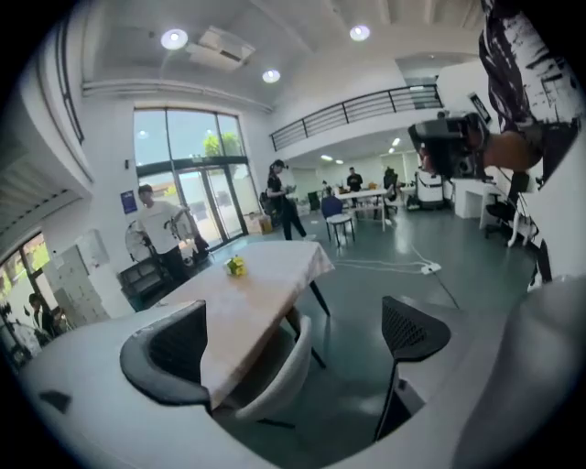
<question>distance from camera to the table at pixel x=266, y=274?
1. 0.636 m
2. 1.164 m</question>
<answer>1. 0.636 m</answer>
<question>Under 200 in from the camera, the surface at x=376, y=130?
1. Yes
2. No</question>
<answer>1. Yes</answer>
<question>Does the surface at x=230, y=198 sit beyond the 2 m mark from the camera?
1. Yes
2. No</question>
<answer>1. Yes</answer>
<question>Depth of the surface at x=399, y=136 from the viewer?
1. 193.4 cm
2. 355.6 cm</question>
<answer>2. 355.6 cm</answer>
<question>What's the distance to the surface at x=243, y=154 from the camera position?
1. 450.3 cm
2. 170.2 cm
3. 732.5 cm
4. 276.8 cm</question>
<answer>1. 450.3 cm</answer>
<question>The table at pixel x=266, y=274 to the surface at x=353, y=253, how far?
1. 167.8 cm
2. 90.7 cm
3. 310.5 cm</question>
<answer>1. 167.8 cm</answer>
